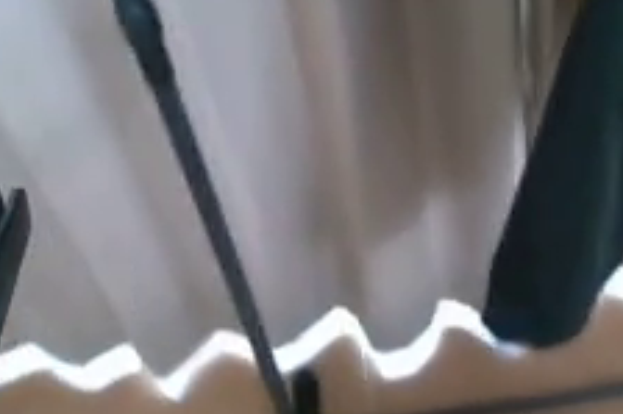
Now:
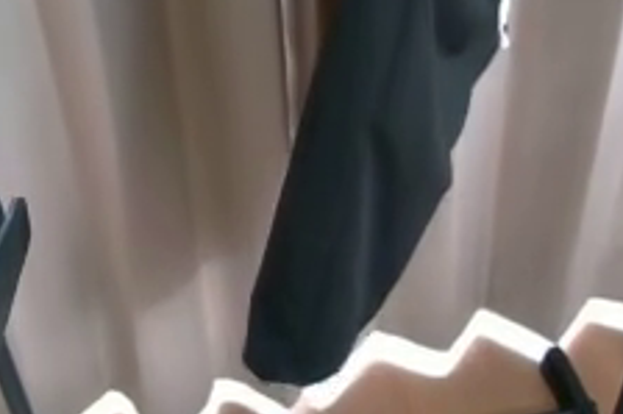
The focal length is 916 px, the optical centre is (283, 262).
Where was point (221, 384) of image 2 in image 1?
[444, 307]
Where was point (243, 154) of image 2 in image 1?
[475, 91]
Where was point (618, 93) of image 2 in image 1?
out of view
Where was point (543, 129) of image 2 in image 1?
out of view
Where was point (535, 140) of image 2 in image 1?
out of view
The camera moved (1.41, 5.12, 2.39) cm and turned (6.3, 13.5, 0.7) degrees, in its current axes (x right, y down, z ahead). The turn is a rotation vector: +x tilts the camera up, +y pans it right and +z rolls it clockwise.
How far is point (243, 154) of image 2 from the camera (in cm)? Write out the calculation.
Same point in image 1: (475, 91)
Lens distortion: small
Corrected for the turn = (475, 91) rotated by (-6.3, -13.5, -0.7) degrees = (254, 195)
Shift in y = 195 - 154 = 41 px
Pixels from centre = 195 - 262 = -67 px
Depth = (focal length * move down - pixels from centre * move ahead) / shift = (916 * 5.12 - (-67) * 2.39) / 41 = (4689.92 - (-160.13)) / 41 = 4850.05 / 41 = 118.3 cm
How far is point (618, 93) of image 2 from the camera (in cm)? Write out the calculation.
Same point in image 1: out of view, so can't triangulate
Estimated depth ~ 118.0 cm
